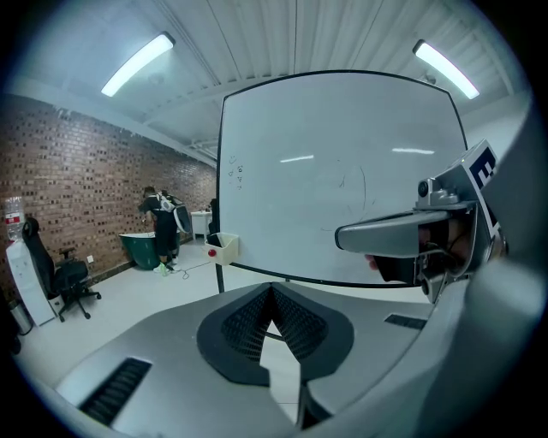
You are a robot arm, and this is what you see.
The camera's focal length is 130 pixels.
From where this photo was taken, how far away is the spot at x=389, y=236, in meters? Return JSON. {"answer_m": 0.076}
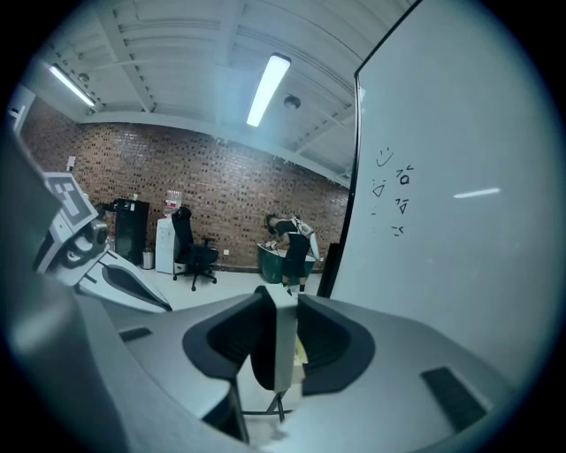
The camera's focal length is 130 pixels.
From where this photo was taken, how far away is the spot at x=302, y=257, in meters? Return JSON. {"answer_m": 1.978}
